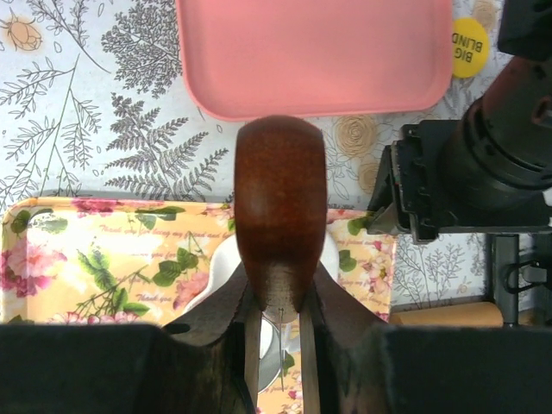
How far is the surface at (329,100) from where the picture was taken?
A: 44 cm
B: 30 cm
B
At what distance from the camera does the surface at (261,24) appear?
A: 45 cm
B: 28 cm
B
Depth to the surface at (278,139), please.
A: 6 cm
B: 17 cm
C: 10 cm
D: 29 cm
A
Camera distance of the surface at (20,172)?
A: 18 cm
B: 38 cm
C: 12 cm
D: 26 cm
D
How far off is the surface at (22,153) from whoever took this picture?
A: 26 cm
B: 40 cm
A
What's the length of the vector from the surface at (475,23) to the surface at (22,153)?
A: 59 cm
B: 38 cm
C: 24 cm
B
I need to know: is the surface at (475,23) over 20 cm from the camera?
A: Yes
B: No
A
